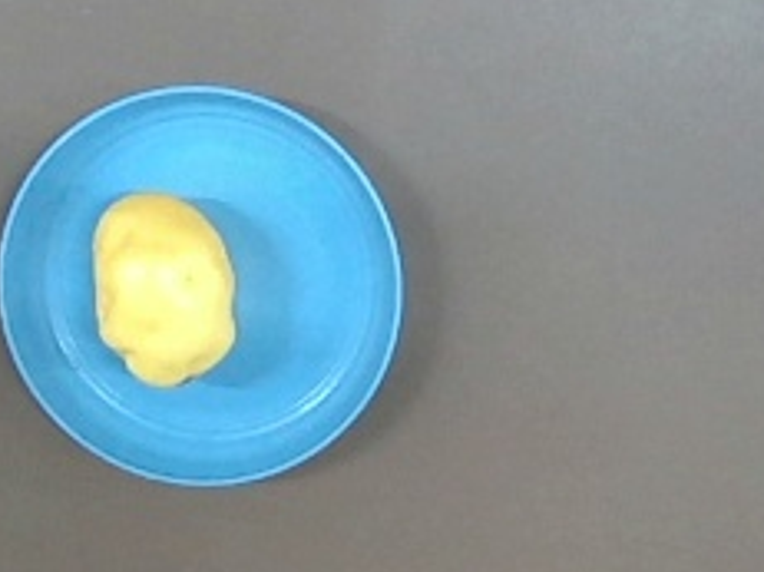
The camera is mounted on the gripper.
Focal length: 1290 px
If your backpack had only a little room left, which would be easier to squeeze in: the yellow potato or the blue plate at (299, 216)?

the yellow potato

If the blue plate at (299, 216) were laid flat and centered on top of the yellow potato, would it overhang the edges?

yes

